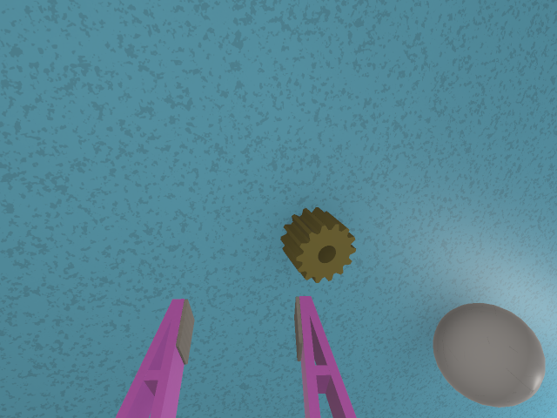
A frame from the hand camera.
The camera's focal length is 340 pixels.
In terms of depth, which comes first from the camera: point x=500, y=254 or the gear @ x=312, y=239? The gear @ x=312, y=239.
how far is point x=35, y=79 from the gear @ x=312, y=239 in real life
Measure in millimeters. 125 mm.
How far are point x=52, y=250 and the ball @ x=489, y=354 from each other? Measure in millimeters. 240 mm.
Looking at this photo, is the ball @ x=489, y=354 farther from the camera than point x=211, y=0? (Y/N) Y.
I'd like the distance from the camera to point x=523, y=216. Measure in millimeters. 244 mm.
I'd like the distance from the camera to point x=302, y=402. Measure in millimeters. 238 mm.
